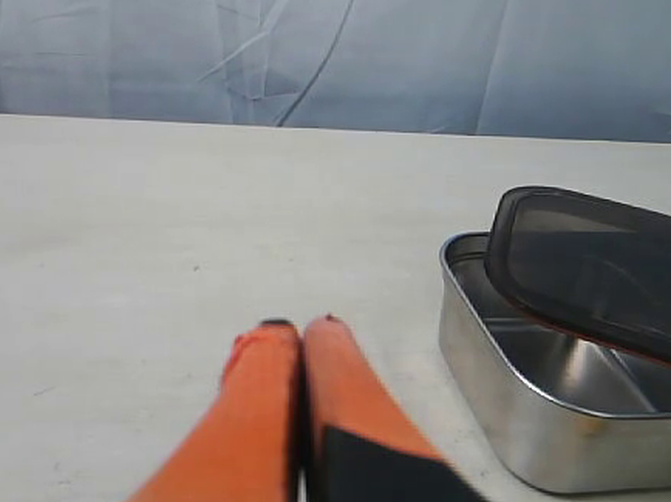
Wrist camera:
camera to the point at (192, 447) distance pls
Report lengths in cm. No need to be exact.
8 centimeters.

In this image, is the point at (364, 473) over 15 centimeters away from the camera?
Nope.

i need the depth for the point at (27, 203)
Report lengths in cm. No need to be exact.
54 centimeters.

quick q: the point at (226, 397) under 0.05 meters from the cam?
Nope.

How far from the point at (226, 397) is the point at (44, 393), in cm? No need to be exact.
32 centimeters.

